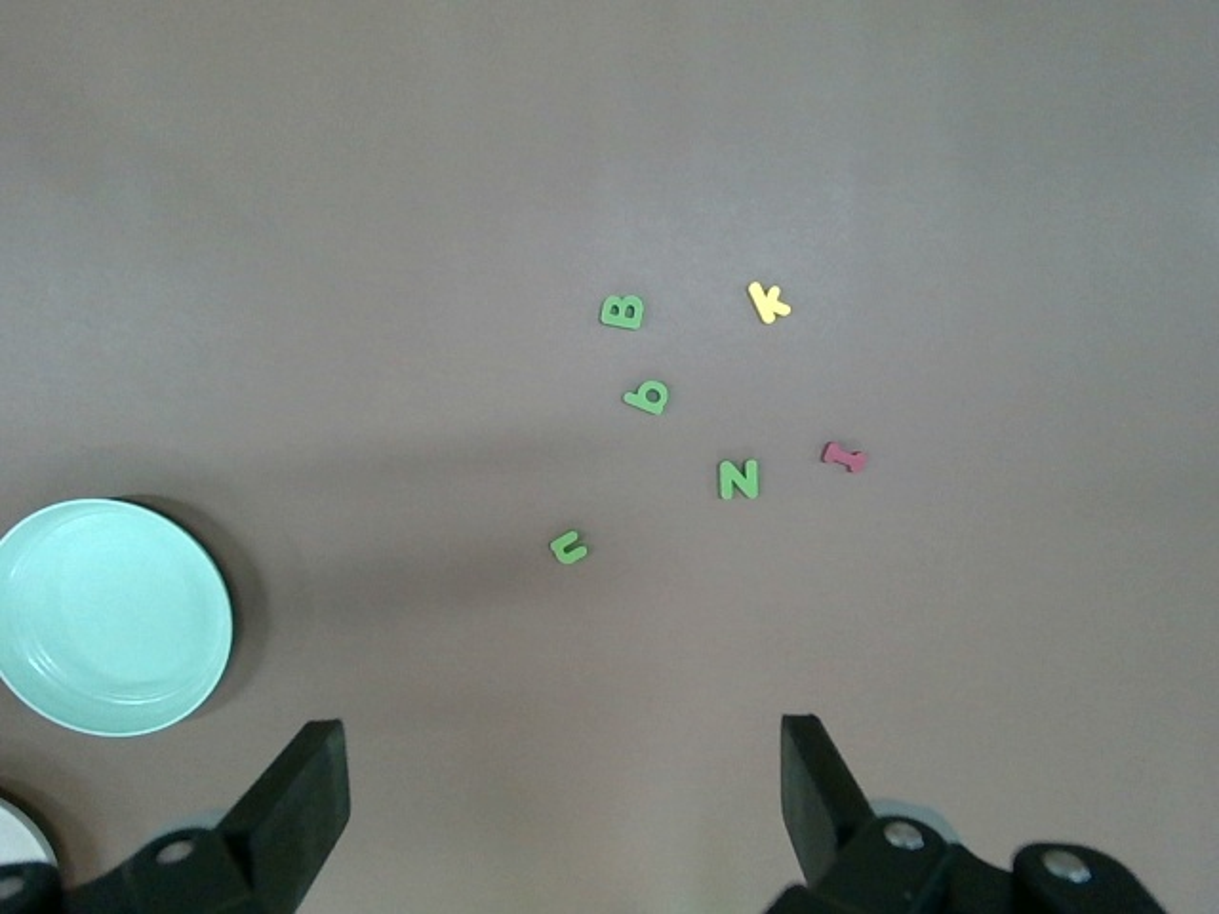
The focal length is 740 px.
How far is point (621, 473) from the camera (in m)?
0.593
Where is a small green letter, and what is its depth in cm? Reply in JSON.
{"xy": [747, 480], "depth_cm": 59.2}
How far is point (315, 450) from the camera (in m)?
0.587
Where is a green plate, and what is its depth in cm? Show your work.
Location: (117, 614)
Endpoints: (116, 501), (116, 735)
Size in pixels = 735 − 501 = 234 px
Real size ≈ 19.4 cm
Depth = focal length × real size / size in pixels = 740 × 19.4 / 234 = 61.4 cm
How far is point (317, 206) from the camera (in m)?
0.558
